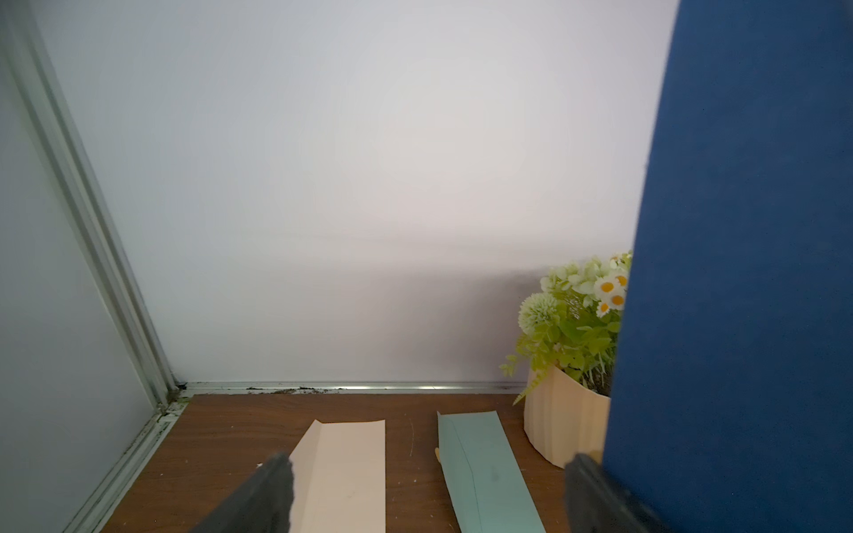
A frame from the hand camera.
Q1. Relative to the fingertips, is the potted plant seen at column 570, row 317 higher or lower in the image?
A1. The potted plant seen at column 570, row 317 is higher in the image.

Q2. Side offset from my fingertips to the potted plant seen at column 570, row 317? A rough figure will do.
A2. 7 in to the right to line up with the potted plant seen at column 570, row 317.

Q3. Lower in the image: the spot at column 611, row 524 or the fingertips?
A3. The spot at column 611, row 524 is lower in the image.

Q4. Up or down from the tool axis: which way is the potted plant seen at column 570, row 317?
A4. For pointing at the potted plant seen at column 570, row 317, the required vertical shift in gripper coordinates is down.

